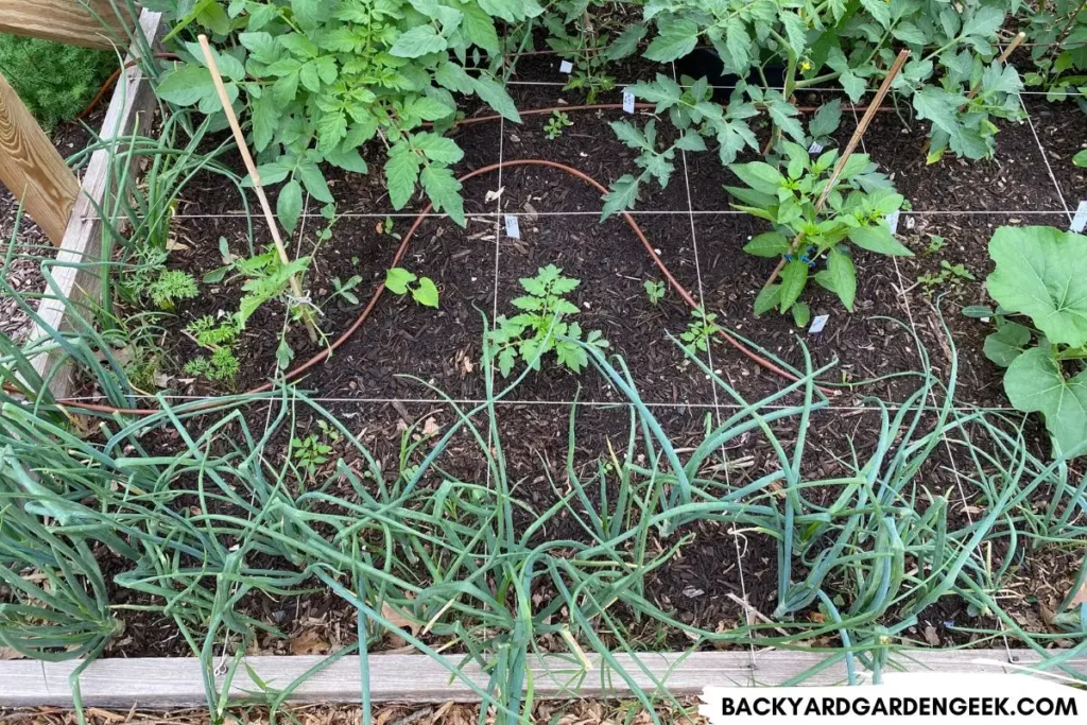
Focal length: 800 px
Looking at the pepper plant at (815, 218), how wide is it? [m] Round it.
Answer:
0.27 m
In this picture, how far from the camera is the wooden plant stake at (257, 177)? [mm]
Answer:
1045 mm
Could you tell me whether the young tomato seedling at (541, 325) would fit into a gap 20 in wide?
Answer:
Yes
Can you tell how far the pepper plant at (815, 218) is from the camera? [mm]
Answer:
1166 mm
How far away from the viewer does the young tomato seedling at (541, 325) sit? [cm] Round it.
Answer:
119 cm
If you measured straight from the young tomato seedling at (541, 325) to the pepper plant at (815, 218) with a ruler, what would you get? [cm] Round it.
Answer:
43 cm
